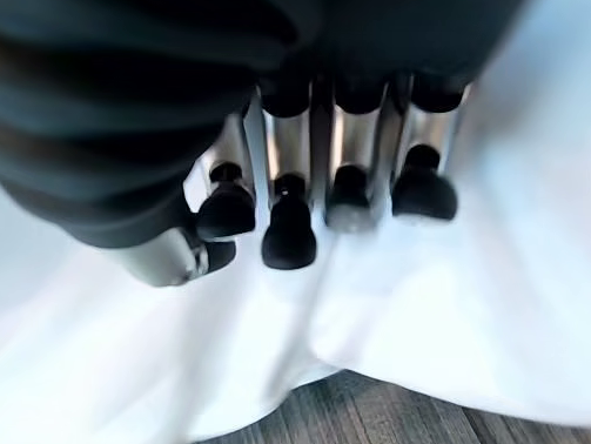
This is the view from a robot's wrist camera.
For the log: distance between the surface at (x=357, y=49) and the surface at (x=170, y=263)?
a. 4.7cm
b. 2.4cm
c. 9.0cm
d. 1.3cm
c. 9.0cm
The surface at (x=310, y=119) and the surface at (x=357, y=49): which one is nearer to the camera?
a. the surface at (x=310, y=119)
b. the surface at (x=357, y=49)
b. the surface at (x=357, y=49)
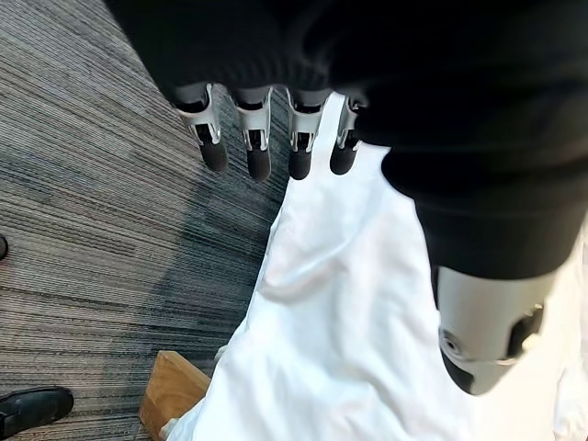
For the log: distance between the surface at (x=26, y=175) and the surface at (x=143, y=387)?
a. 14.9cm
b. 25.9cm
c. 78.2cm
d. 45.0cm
d. 45.0cm
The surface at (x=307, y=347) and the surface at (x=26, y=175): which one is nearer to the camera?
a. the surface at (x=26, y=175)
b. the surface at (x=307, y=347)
b. the surface at (x=307, y=347)
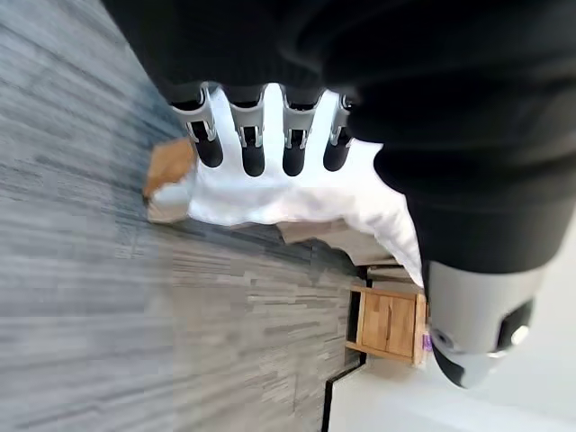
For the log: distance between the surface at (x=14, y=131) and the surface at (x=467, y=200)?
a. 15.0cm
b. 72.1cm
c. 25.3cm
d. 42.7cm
b. 72.1cm
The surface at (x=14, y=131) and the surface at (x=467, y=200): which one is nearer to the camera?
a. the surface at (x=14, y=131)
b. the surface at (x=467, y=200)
b. the surface at (x=467, y=200)
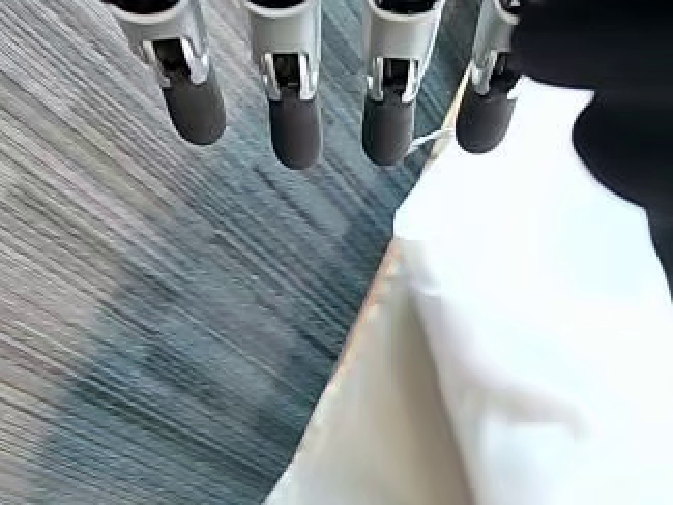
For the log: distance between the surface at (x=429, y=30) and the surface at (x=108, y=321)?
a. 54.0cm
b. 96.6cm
a. 54.0cm
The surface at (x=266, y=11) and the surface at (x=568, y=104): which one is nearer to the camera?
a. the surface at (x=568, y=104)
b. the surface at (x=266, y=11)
b. the surface at (x=266, y=11)
